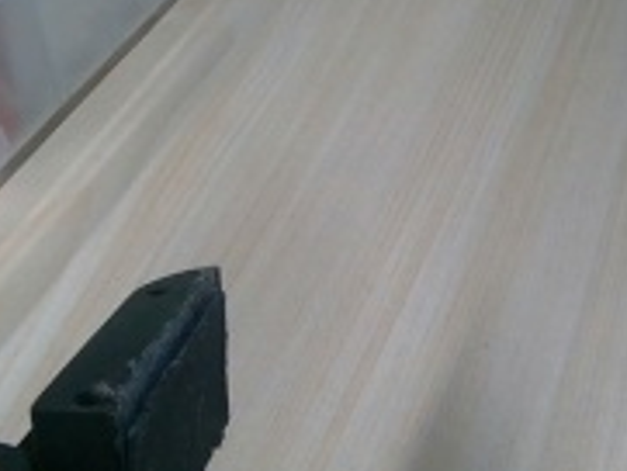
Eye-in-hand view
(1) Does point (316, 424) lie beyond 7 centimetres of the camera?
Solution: yes
